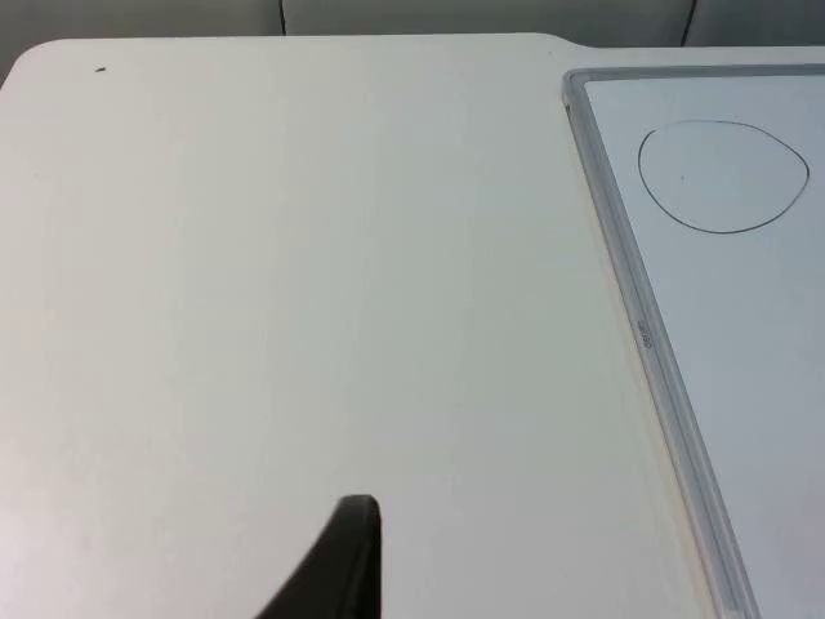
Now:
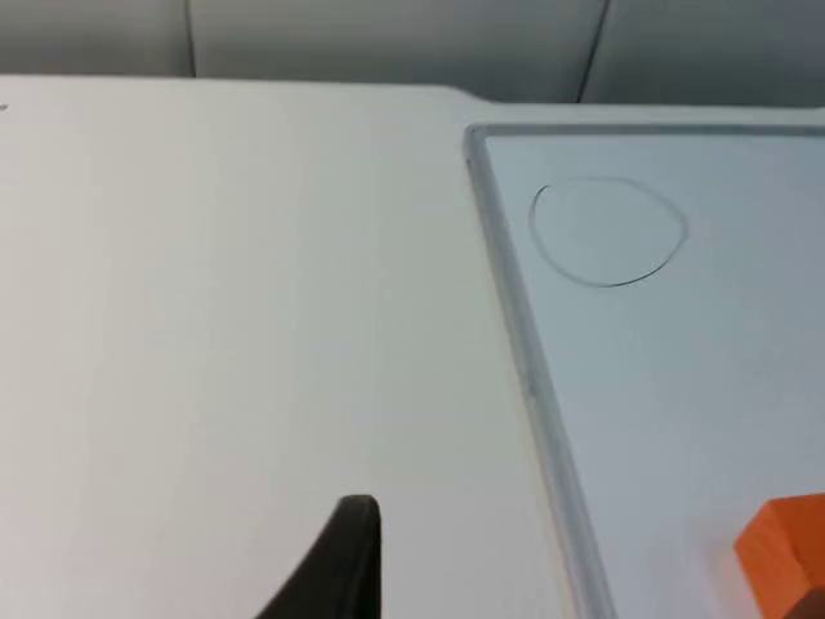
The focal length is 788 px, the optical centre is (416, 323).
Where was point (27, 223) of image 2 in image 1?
[130, 185]
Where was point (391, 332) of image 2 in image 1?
[493, 285]
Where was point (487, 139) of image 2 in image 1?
[587, 84]
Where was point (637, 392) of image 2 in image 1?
[762, 344]
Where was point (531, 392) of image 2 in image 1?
[645, 345]
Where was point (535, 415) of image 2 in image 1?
[650, 369]
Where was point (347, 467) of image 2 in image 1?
[454, 421]
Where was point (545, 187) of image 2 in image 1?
[653, 132]
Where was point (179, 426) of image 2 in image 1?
[285, 380]
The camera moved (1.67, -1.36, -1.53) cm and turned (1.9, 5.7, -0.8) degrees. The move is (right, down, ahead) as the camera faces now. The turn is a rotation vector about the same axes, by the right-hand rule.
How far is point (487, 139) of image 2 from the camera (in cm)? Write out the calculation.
Same point in image 1: (587, 84)
Lens distortion: small
Corrected for the turn = (587, 84) rotated by (-1.9, -5.7, 0.8) degrees = (508, 118)
Parallax in x = 508 - 487 = 21 px
Pixels from centre = 508 - 416 = 92 px
Depth = (focal length * move right - pixels from centre * move ahead) / parallax = (788 * 1.67 - 92 * (-1.53)) / 21 = (1315.96 - (-140.76)) / 21 = 1456.72 / 21 = 69.4 cm
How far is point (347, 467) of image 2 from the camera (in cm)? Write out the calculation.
Same point in image 1: (454, 421)
Lens distortion: small
Corrected for the turn = (454, 421) rotated by (-1.9, -5.7, 0.8) degrees = (374, 448)
Parallax in x = 374 - 347 = 27 px
Pixels from centre = 374 - 416 = -42 px
Depth = (focal length * move right - pixels from centre * move ahead) / parallax = (788 * 1.67 - (-42) * (-1.53)) / 27 = (1315.96 - 64.26) / 27 = 1251.7 / 27 = 46.4 cm
